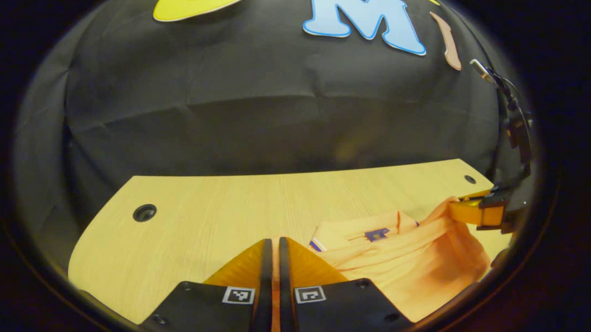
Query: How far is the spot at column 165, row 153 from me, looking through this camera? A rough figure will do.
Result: about 39 cm
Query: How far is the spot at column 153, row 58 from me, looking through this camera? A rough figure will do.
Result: about 26 cm
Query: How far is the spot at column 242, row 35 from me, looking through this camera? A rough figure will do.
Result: about 28 cm
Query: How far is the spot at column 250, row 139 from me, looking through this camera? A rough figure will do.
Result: about 40 cm
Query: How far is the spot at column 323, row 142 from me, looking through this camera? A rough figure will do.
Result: about 42 cm
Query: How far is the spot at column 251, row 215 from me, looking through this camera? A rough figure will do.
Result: about 28 cm
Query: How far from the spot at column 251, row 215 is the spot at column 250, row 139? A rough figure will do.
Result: about 21 cm
